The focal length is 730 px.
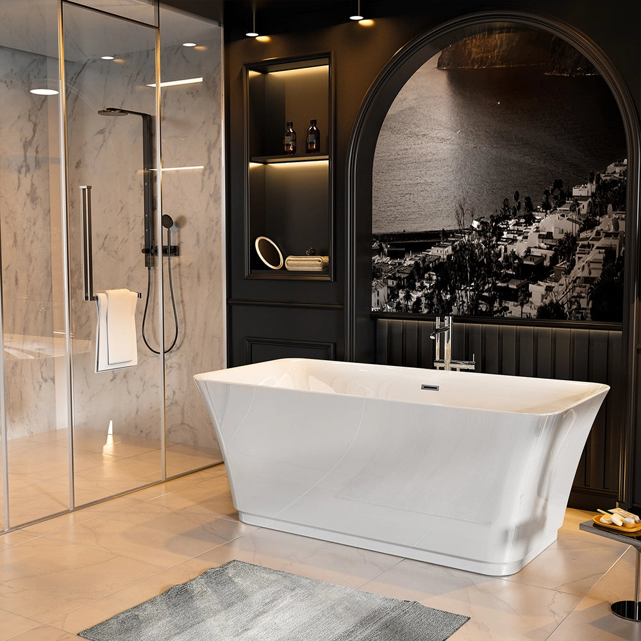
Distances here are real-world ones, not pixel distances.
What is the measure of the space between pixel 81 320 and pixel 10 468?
2.62 ft

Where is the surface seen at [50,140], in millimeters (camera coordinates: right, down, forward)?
(-1316, -881, 3582)

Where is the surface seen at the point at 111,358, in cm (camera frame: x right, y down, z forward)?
(-111, 20, 391)

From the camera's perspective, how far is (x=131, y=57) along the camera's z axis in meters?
3.95

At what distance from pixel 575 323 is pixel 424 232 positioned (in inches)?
40.7

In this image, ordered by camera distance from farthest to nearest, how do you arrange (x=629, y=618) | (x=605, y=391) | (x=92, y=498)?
(x=92, y=498) > (x=605, y=391) > (x=629, y=618)

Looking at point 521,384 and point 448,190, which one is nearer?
point 521,384

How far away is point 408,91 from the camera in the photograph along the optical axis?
427 centimetres

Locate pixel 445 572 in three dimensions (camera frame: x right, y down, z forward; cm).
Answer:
(51, 104, 301)

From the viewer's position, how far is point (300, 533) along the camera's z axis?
11.2 feet

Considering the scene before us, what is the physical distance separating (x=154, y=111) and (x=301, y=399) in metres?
1.96

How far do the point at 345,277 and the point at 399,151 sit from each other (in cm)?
83

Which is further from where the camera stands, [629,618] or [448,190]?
[448,190]

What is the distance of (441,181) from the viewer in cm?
420

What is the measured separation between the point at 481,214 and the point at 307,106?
1.31 metres

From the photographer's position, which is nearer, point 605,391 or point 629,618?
point 629,618

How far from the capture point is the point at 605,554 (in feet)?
10.6

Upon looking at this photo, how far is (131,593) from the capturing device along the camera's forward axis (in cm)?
284

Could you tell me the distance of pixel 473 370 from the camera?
402cm

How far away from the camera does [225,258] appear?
4.62 metres

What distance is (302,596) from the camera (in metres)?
2.78

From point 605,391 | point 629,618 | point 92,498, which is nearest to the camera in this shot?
point 629,618

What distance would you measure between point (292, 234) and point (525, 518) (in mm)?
2414
